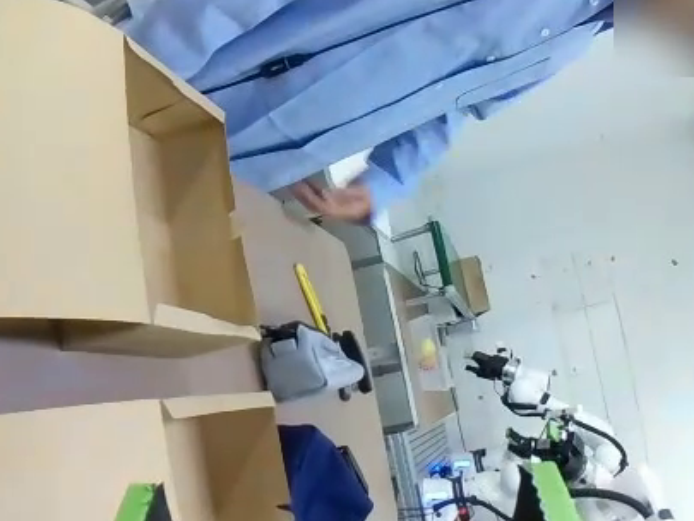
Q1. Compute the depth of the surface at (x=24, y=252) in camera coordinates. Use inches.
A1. 13.0

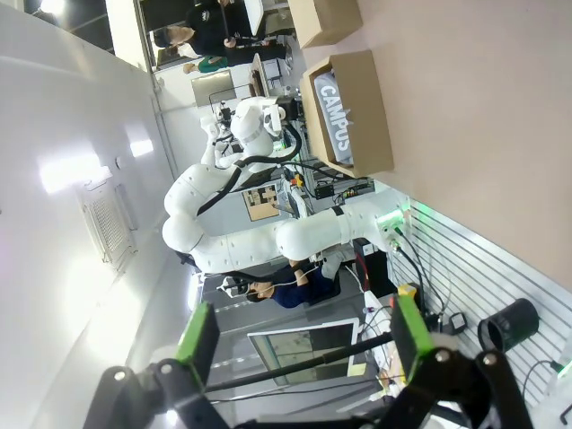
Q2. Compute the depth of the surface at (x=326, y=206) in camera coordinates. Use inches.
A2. 103.2

